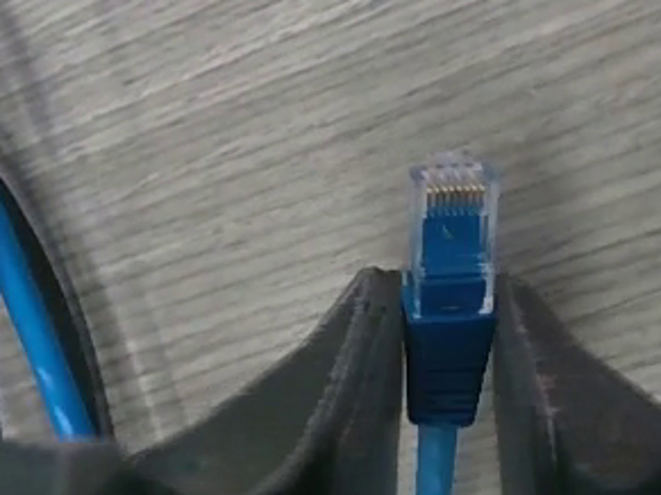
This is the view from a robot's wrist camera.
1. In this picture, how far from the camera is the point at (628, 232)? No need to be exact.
about 14 cm
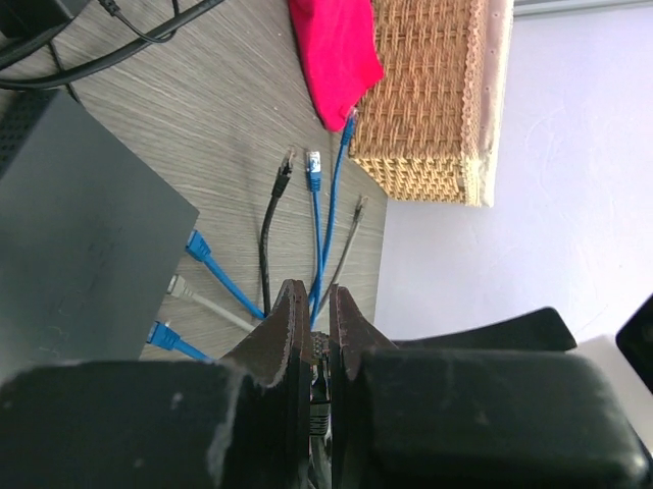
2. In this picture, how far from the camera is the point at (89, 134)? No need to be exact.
about 17 cm
